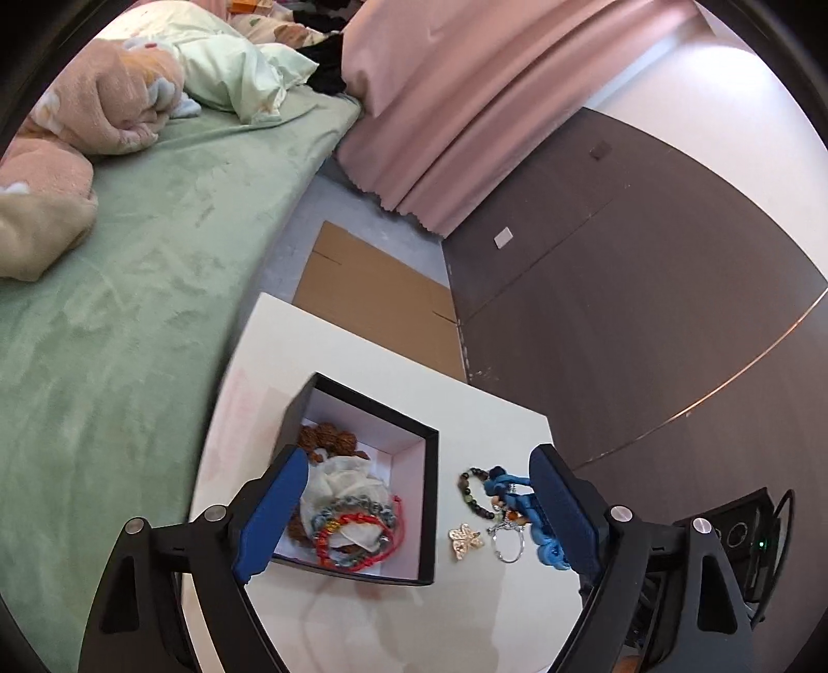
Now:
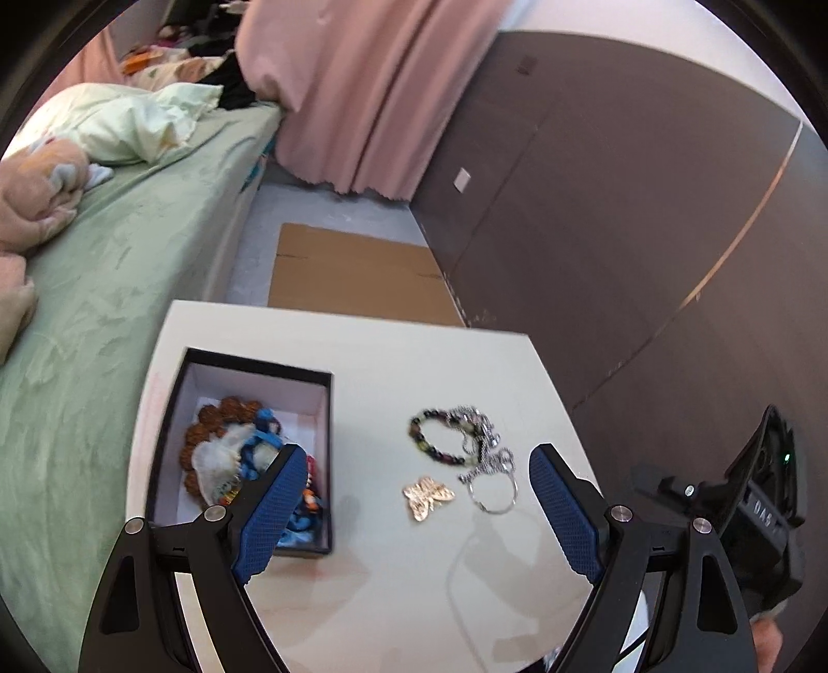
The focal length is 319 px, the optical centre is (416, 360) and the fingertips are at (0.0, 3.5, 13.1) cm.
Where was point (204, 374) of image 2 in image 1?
[316, 398]
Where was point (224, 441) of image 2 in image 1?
[322, 467]
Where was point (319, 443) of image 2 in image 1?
[406, 485]
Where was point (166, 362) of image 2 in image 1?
[253, 361]
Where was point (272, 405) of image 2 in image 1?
[361, 438]
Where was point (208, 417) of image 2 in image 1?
[307, 439]
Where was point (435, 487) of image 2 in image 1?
[472, 534]
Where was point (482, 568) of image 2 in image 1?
[495, 606]
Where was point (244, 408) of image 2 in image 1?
[341, 438]
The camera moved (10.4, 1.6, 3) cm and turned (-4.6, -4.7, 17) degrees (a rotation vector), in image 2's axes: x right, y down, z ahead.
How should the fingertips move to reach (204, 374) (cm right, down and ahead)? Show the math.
Same point in image 1: (316, 398)
Lens distortion: too large to triangulate
Estimated depth ≈ 18.5 cm
Right of the camera ≈ -14.7 cm
Down from the camera ≈ 1.0 cm
Offset = (right, down, depth) − fingertips = (-14.7, 1.0, 18.5) − (0.0, 3.5, 13.1) = (-14.7, -2.5, 5.4) cm
Between the fingers? no
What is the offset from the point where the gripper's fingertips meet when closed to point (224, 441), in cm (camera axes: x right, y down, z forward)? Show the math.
Same point in image 1: (322, 467)
Lens distortion: too large to triangulate
Estimated depth ≈ 18.1 cm
Right of the camera ≈ -12.9 cm
Down from the camera ≈ 5.5 cm
Offset = (right, down, depth) − fingertips = (-12.9, 5.5, 18.1) − (0.0, 3.5, 13.1) = (-12.9, 2.0, 5.0) cm
Between the fingers? no
